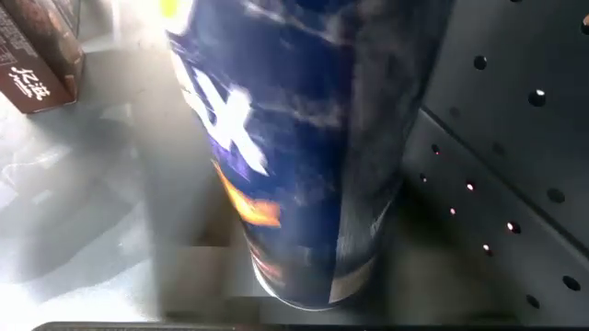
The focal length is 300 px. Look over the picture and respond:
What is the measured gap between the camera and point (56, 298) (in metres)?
0.174

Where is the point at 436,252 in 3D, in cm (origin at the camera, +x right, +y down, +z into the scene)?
(5.4, 3.3, 11.4)

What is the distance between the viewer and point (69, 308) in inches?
6.67

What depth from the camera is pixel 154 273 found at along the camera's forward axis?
0.592 feet

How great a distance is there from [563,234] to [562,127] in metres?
0.038

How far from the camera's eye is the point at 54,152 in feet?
0.809

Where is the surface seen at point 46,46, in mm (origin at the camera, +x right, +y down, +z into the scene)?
(-199, -96, 240)

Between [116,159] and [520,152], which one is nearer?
[520,152]

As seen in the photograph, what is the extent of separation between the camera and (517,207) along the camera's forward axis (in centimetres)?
11.5

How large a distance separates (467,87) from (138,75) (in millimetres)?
280

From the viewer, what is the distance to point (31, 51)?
0.735 feet

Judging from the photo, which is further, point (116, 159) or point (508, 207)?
point (116, 159)

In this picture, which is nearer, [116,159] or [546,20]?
[546,20]

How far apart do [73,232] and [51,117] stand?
0.124 metres

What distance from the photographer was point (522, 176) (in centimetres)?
10.9

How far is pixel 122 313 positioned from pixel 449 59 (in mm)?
205

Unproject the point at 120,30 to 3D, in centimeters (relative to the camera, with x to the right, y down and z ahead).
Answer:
(-19.7, -15.2, 33.7)

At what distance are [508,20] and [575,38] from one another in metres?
0.020

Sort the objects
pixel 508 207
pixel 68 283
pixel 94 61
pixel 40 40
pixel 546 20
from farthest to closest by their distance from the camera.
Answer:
pixel 94 61, pixel 40 40, pixel 68 283, pixel 508 207, pixel 546 20

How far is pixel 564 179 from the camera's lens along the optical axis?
9.6 centimetres

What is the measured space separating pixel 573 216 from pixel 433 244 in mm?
44

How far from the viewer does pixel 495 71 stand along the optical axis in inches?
4.15

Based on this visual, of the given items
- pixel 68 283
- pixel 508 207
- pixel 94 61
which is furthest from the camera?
pixel 94 61
